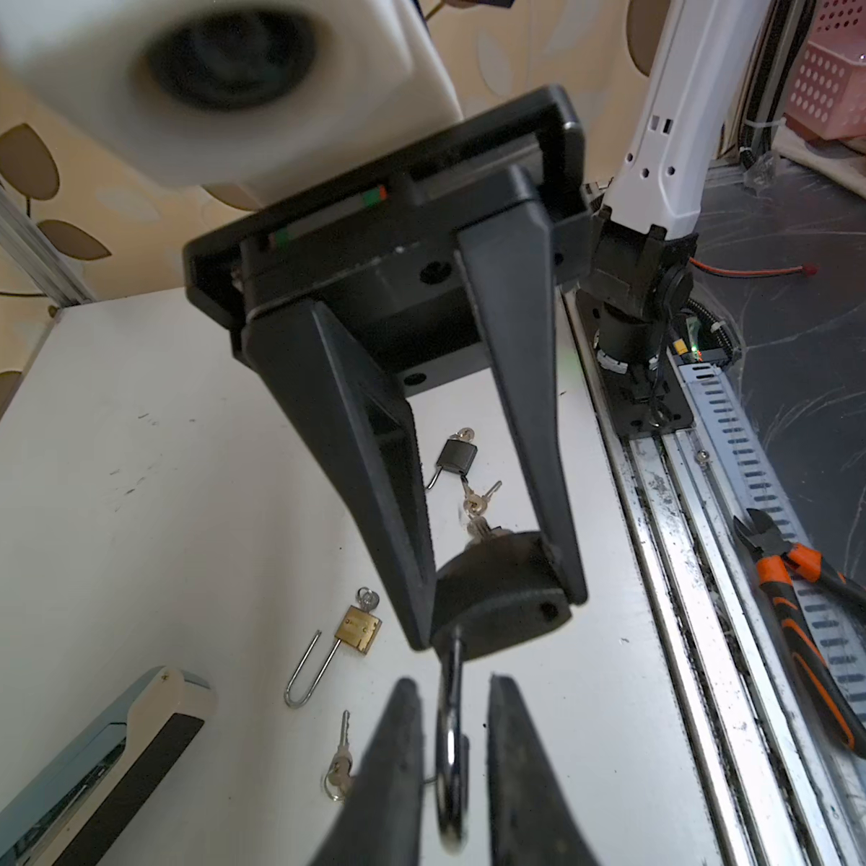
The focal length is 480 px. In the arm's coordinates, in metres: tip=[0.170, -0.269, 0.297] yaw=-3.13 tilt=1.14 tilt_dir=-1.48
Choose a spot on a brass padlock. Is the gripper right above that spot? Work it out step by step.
Brass padlock: pixel (358, 627)
Where the gripper would land: (455, 711)
Error right in the image ≈ -0.126 m
Error up in the image ≈ 0.106 m
Image right, in the arm's axes = (cos(yaw), sin(yaw)) = (cos(-3.13), sin(-3.13)) = (-1.000, -0.012)
Image up, in the arm's axes = (-sin(yaw), cos(yaw)) = (0.012, -1.000)
Move = error right × image right + error up × image up = -0.126 × (-1.000, -0.012) + 0.106 × (0.012, -1.000) = (0.127, -0.104) m
Target = tip + move = (0.170, -0.269) + (0.127, -0.104) = (0.297, -0.373) m
Length of the move = √(0.127² + (-0.104)²) = 0.164 m
Lined up (within 0.02 m)? 0.164 ≥ 0.02, so no
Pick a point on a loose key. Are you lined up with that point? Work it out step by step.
Loose key: pixel (340, 751)
Where the gripper would land: (455, 711)
Error right in the image ≈ -0.134 m
Error up in the image ≈ 0.030 m (measured parallel to the ground, though from here the point appears below the landing spot)
Image right, in the arm's axes = (cos(yaw), sin(yaw)) = (cos(-3.13), sin(-3.13)) = (-1.000, -0.012)
Image up, in the arm's axes = (-sin(yaw), cos(yaw)) = (0.012, -1.000)
Move = error right × image right + error up × image up = -0.134 × (-1.000, -0.012) + 0.030 × (0.012, -1.000) = (0.134, -0.028) m
Target = tip + move = (0.170, -0.269) + (0.134, -0.028) = (0.304, -0.297) m
Length of the move = √(0.134² + (-0.028)²) = 0.137 m
Lined up (within 0.02 m)? 0.137 ≥ 0.02, so no
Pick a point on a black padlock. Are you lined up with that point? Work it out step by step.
Black padlock: pixel (500, 591)
Where the gripper would land: (455, 711)
Error right in the image ≈ 0.010 m
Error up in the image ≈ 0.022 m
Image right, in the arm's axes = (cos(yaw), sin(yaw)) = (cos(-3.13), sin(-3.13)) = (-1.000, -0.012)
Image up, in the arm's axes = (-sin(yaw), cos(yaw)) = (0.012, -1.000)
Move = error right × image right + error up × image up = 0.010 × (-1.000, -0.012) + 0.022 × (0.012, -1.000) = (-0.010, -0.022) m
Target = tip + move = (0.170, -0.269) + (-0.010, -0.022) = (0.160, -0.291) m
Length of the move = √((-0.010)² + (-0.022)²) = 0.024 m
Lined up (within 0.02 m)? 0.024 ≥ 0.02, so no
